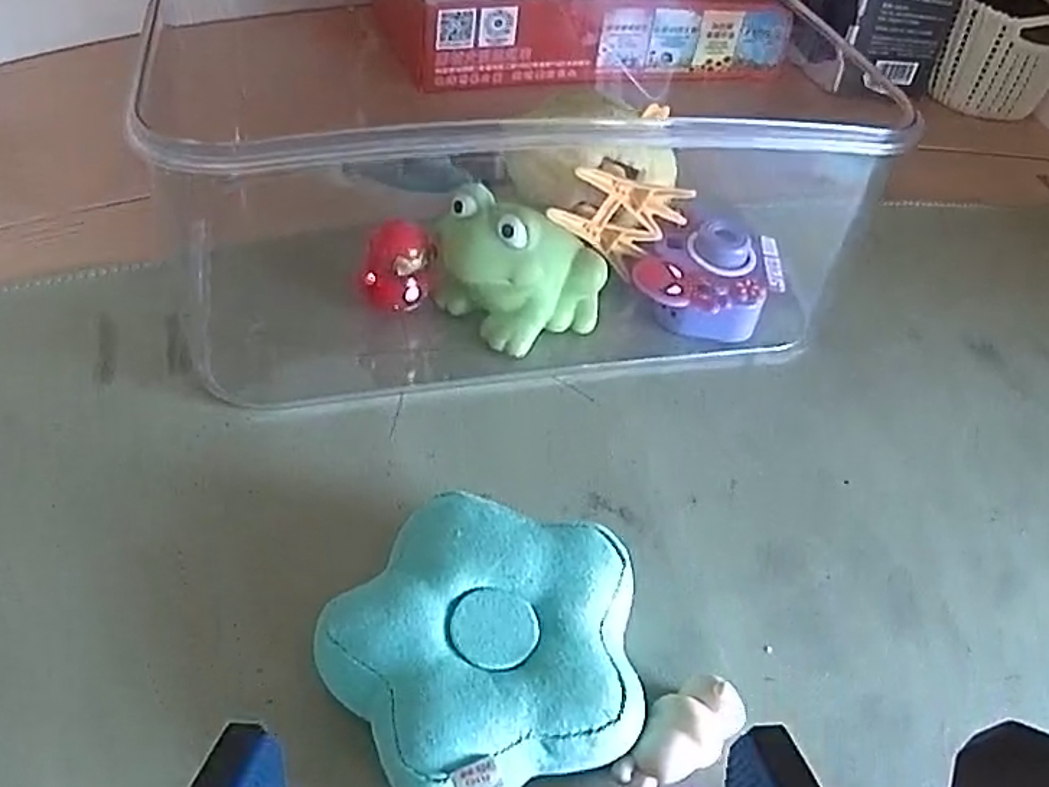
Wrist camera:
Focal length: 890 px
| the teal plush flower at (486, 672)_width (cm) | 7.5 |
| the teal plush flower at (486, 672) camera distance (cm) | 19.6 |
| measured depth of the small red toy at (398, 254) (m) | 0.230 |
